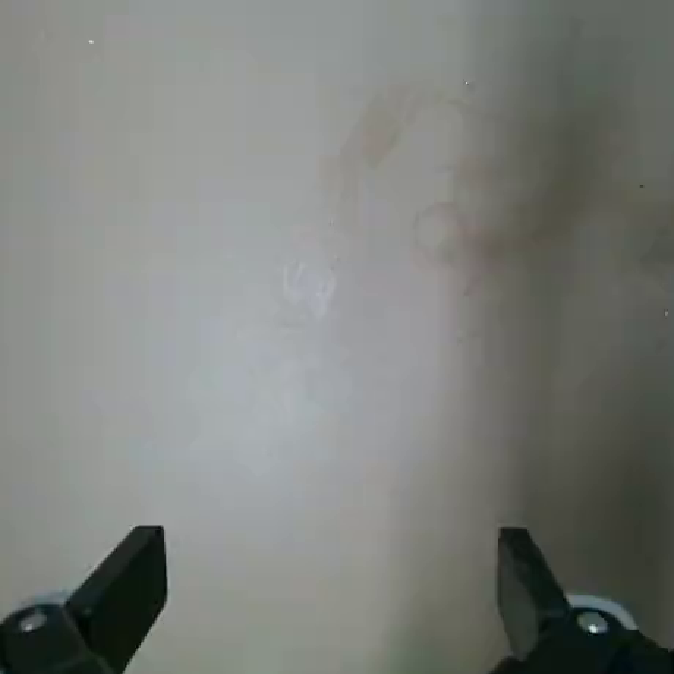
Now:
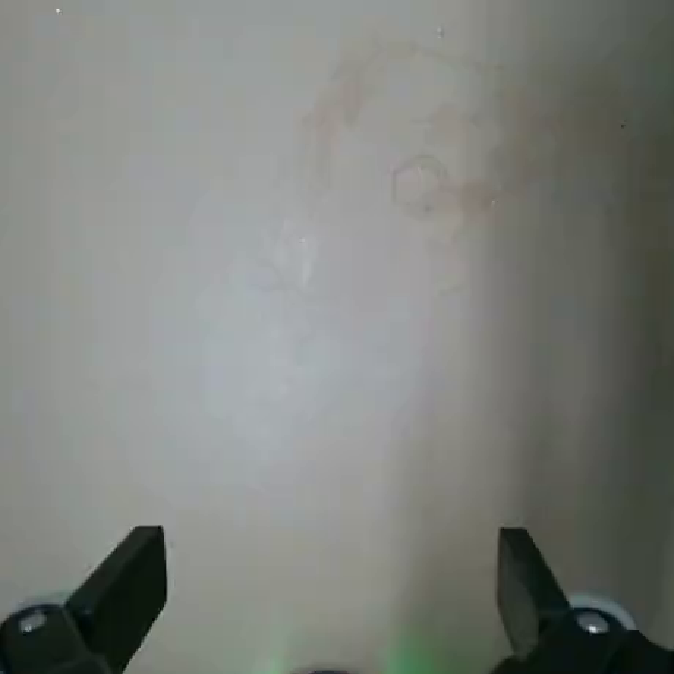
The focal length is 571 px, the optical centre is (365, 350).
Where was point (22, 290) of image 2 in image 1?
[36, 309]
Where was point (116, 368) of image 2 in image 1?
[124, 391]
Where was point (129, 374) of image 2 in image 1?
[137, 398]
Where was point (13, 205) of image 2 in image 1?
[34, 225]
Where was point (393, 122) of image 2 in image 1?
[417, 168]
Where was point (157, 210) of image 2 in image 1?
[177, 238]
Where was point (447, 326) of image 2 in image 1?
[458, 369]
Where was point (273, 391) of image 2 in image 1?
[280, 424]
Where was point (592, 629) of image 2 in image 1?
on the gripper
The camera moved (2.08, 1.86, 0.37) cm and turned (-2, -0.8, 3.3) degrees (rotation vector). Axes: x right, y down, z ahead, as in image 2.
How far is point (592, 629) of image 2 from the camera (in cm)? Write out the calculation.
In image 1: it moves with the camera, so can't triangulate
Depth ≈ 9.3 cm
